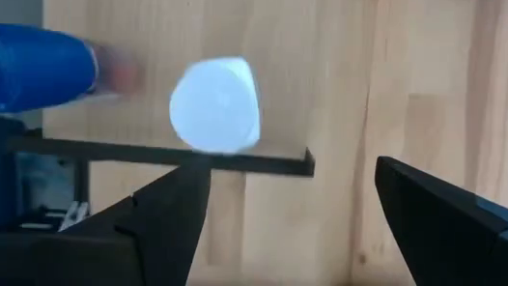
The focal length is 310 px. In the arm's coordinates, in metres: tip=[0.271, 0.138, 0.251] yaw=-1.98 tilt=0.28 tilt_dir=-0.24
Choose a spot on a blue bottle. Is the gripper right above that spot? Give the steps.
Blue bottle: pixel (23, 69)
Going straight down, the gripper lands at: (290, 128)
Error right in the image ≈ -0.118 m
Error up in the image ≈ 0.036 m
Image right, in the arm's axes = (cos(yaw), sin(yaw)) = (cos(-1.98), sin(-1.98)) = (-0.398, -0.917)
Image up, in the arm's axes = (-sin(yaw), cos(yaw)) = (0.917, -0.398)
Move = error right × image right + error up × image up = -0.118 × (-0.398, -0.917) + 0.036 × (0.917, -0.398) = (0.080, 0.094) m
New position = tip + move = (0.271, 0.138) + (0.080, 0.094) = (0.351, 0.232) m
Distance to move = √(0.080² + 0.094²) = 0.123 m
Lined up (within 0.02 m)? 0.123 ≥ 0.02, so no
